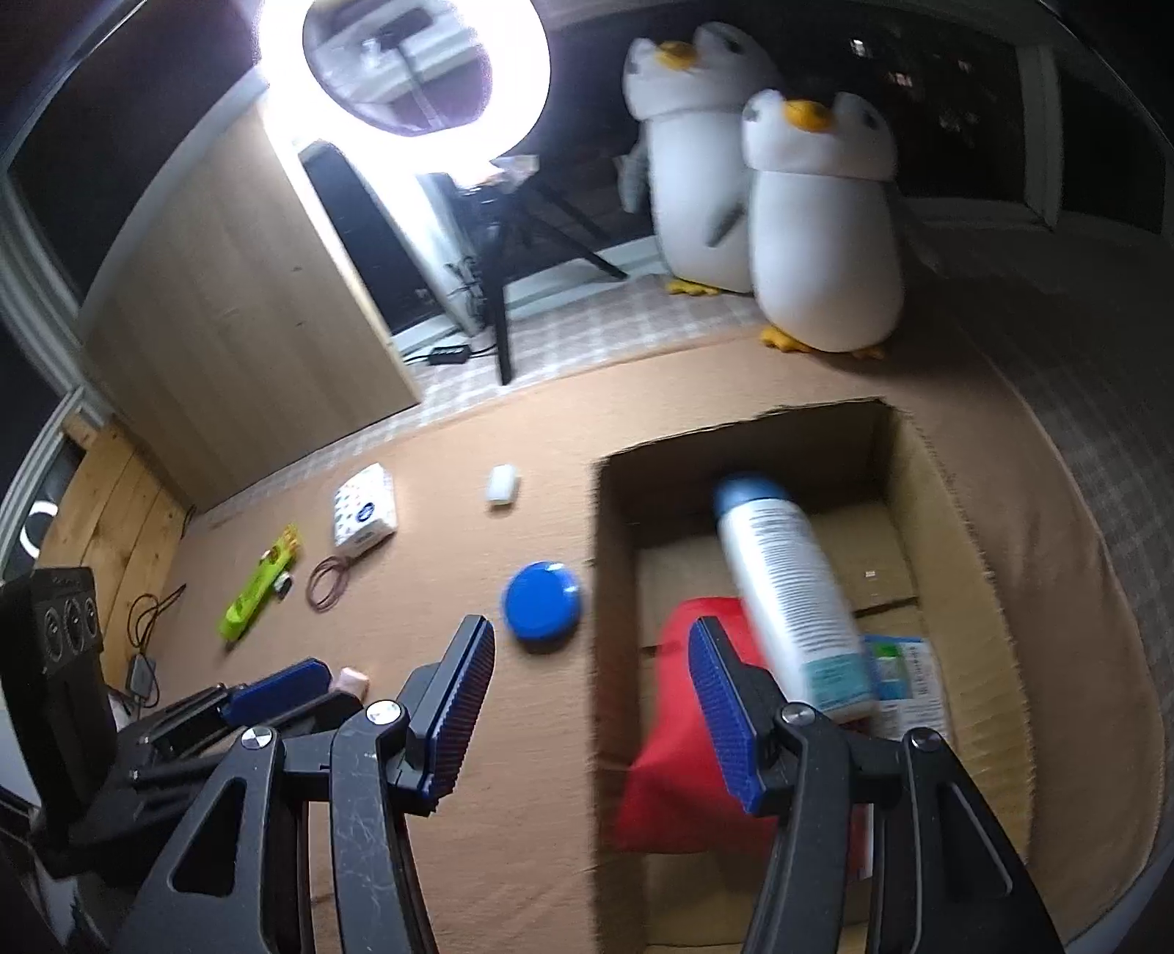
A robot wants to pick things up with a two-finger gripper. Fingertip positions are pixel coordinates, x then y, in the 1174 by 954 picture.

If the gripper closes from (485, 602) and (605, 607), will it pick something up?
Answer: No

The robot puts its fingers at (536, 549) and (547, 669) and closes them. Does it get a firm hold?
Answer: Yes

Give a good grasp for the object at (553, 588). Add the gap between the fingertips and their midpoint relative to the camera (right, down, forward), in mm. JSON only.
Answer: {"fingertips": [[533, 548], [555, 669]], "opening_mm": 87, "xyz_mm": [-28, 59, 275]}

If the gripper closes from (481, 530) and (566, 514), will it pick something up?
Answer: No

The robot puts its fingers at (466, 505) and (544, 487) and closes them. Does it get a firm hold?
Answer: Yes

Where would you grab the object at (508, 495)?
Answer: [[481, 491], [528, 485]]

